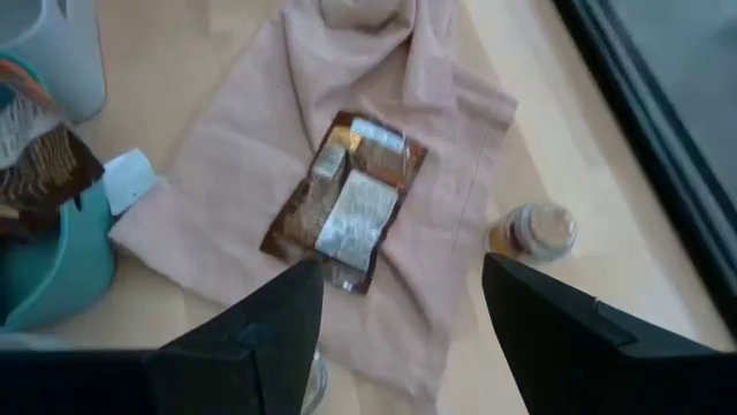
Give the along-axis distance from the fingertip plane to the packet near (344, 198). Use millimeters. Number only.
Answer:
156
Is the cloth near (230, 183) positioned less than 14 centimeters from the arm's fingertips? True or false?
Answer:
false
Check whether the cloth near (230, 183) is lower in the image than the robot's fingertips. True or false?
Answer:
false
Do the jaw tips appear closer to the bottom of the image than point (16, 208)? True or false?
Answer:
true
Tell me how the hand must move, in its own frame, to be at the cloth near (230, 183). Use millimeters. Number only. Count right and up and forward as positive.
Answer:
[-109, -23, 161]
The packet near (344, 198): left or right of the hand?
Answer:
left
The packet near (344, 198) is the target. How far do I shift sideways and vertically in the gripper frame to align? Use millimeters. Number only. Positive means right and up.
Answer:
[-27, -33]
